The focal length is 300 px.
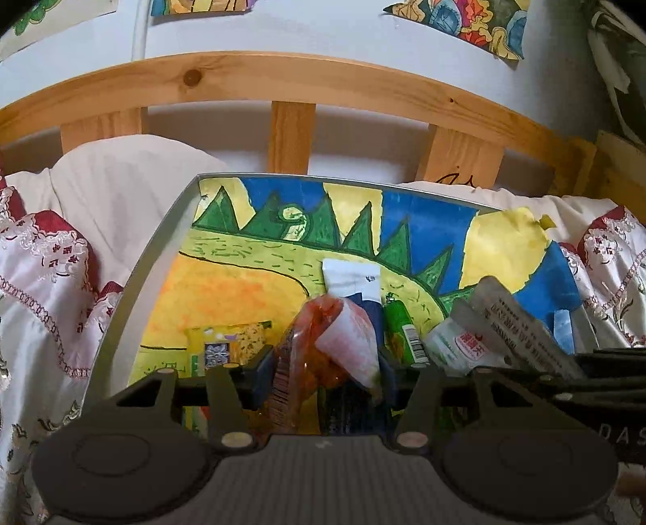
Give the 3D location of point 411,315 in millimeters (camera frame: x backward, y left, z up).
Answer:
(-215, -64, -26)

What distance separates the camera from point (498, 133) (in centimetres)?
31.1

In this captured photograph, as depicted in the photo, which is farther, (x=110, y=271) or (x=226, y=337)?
(x=110, y=271)

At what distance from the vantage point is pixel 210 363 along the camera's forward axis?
165mm

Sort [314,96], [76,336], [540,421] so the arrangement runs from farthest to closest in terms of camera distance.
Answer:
[314,96] > [76,336] > [540,421]

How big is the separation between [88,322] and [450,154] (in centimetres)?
41.6

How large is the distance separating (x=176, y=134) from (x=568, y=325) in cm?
43.5

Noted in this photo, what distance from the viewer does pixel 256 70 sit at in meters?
0.24

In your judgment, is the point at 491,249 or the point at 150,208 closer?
the point at 150,208

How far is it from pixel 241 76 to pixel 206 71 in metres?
0.04

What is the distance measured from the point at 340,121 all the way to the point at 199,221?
195 mm

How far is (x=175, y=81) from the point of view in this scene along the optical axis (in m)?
0.23

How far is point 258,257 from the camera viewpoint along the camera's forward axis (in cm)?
23.7

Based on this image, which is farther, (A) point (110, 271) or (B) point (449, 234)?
(B) point (449, 234)

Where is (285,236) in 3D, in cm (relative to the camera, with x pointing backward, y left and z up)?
(-25.1, 3.4, 3.7)

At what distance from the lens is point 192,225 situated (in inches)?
9.92

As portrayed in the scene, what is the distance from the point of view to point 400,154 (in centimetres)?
35.8

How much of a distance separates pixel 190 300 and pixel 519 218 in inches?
12.30

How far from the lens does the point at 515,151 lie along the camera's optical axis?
0.33 m

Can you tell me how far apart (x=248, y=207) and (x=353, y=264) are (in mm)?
109

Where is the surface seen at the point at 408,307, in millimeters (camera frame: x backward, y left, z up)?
(-219, -62, -20)

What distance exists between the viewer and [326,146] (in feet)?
1.09

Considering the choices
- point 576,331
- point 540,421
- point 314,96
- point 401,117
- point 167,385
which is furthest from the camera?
point 401,117
